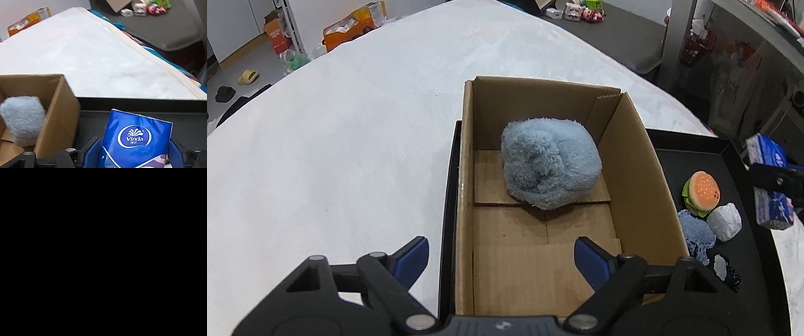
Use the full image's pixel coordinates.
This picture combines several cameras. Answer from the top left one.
Checking: how far is the spot at pixel <90, 160> from my camera right now? Answer: 107 mm
Tell me: the blue Vinda tissue pack near <137, 139> or the plush near <23, 116>, which is nearer the camera? Answer: the blue Vinda tissue pack
Depth reading at the box near <59, 116>? Answer: 259 mm
Estimate how far from the lens the spot at pixel <119, 83> is. Answer: 388 mm
